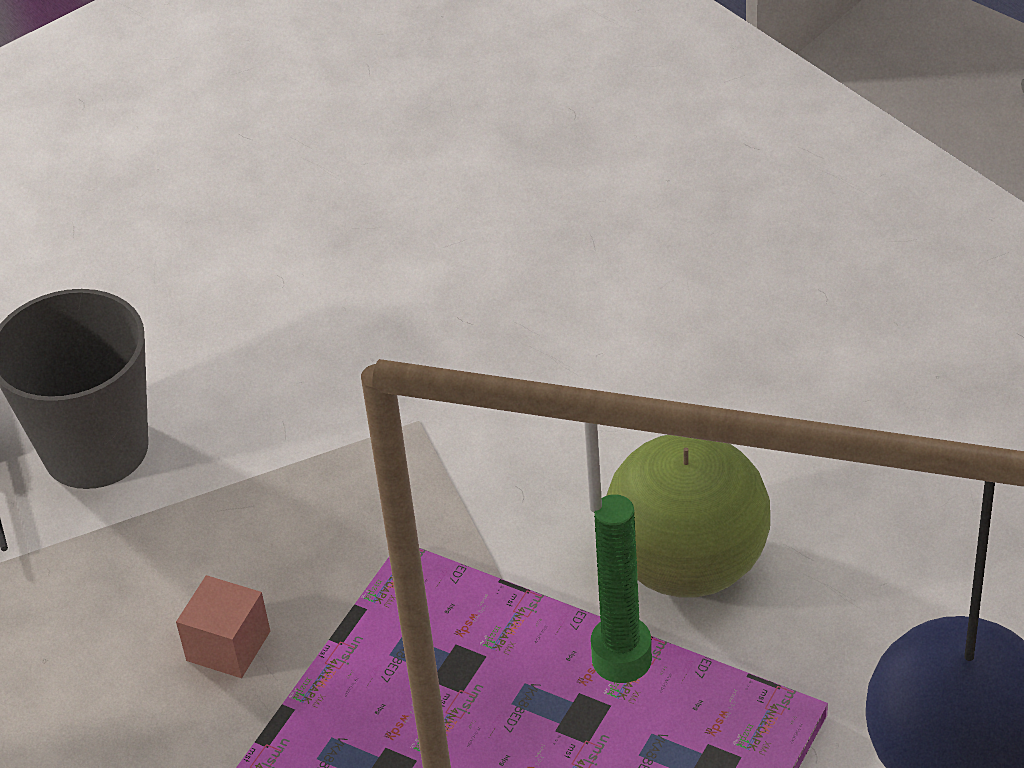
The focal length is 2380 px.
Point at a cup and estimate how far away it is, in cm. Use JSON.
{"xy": [74, 361], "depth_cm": 130.8}
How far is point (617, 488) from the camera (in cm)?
118.6
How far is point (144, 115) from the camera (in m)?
1.51
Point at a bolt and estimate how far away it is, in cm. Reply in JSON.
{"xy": [618, 596], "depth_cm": 70.7}
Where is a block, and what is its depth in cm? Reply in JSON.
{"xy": [223, 626], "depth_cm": 117.9}
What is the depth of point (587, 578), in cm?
122.8
